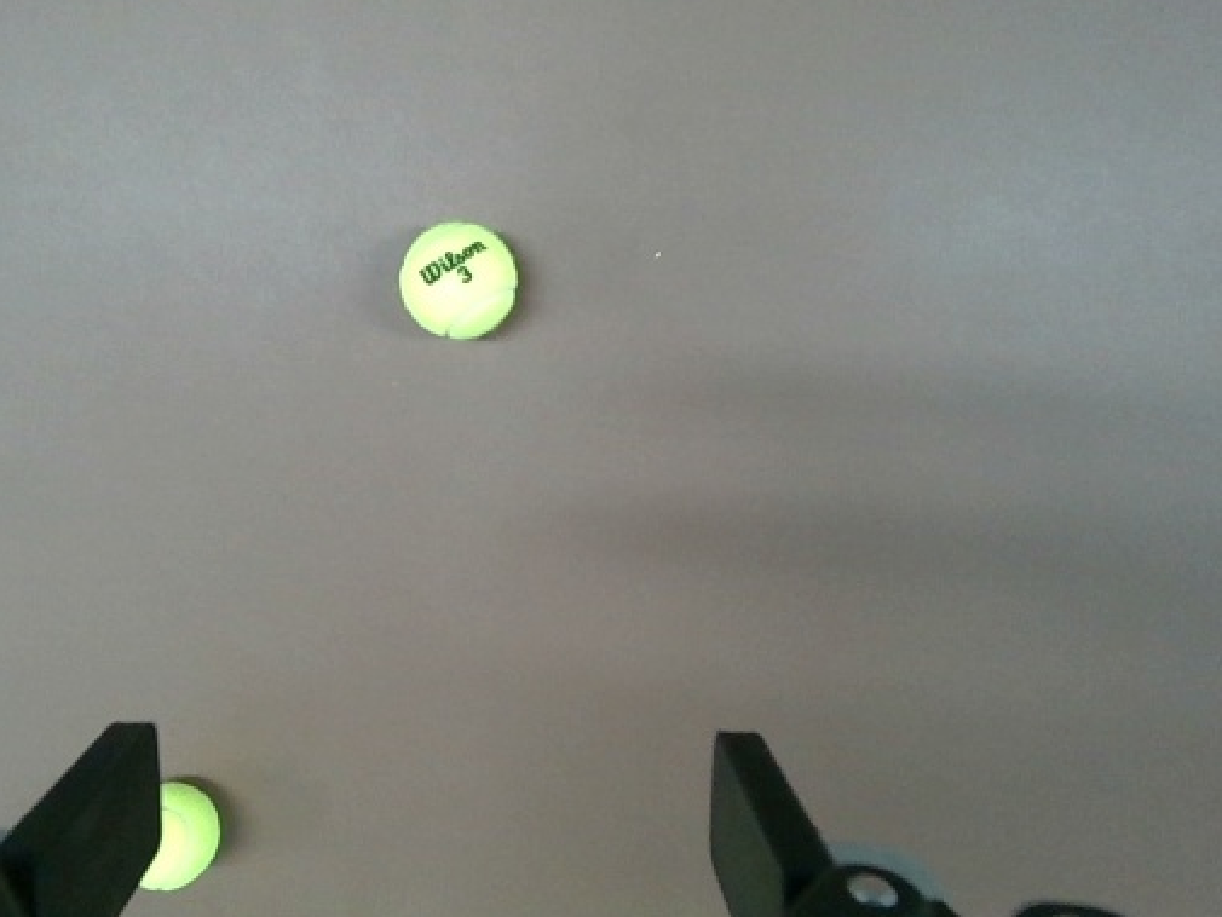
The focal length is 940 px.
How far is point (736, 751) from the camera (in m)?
0.16
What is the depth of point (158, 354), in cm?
60.7
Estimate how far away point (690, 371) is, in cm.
59.3
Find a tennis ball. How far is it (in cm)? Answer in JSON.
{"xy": [458, 267], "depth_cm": 52.8}
